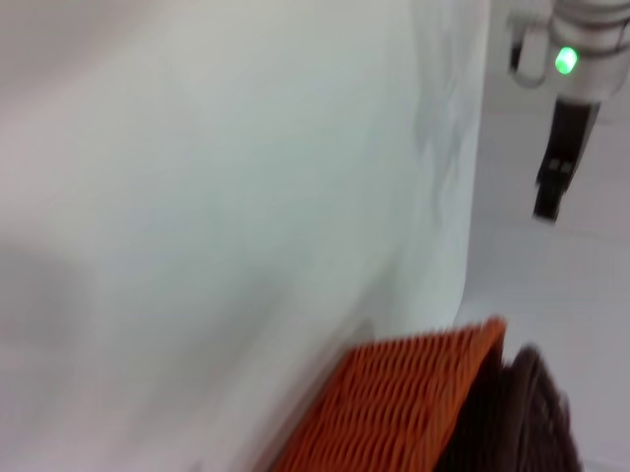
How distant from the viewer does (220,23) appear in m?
0.21

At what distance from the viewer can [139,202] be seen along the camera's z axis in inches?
7.51

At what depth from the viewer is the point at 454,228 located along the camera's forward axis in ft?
2.32

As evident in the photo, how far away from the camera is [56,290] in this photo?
16.8 centimetres

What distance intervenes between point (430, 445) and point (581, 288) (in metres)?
0.57

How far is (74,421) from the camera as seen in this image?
185mm

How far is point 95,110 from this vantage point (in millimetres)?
167

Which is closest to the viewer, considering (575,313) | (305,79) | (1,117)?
(1,117)

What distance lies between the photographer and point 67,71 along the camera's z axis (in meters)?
0.16

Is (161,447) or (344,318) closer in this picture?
(161,447)

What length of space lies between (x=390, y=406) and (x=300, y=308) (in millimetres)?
73

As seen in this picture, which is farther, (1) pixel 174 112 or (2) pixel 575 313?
(2) pixel 575 313

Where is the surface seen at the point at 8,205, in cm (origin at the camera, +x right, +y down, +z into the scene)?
(-7.7, -0.8, 14.9)

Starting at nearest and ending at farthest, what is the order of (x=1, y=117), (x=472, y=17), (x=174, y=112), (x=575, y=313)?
(x=1, y=117) < (x=174, y=112) < (x=472, y=17) < (x=575, y=313)

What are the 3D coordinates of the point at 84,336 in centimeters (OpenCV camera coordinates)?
(-7.2, 3.0, 18.2)

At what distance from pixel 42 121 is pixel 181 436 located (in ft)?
0.47

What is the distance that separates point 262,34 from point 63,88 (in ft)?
0.32

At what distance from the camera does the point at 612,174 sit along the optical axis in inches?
32.22

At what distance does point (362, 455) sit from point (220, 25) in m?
0.22

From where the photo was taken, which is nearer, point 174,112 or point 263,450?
point 174,112

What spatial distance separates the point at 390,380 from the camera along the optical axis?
13.73 inches

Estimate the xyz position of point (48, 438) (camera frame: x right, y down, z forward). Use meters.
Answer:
(-0.080, 0.059, 0.177)

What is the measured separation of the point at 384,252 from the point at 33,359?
12.36 inches
